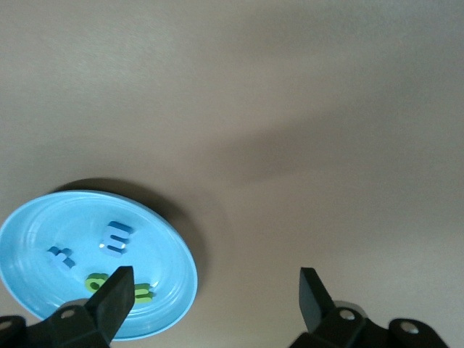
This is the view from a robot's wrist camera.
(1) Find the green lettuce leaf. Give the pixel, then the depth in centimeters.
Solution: The camera can't see the green lettuce leaf from here.
(2) Does reaching the sky blue plate at [43, 218] mean moving the hand left or right? Tell me briefly.
Solution: For the sky blue plate at [43, 218], it's left.
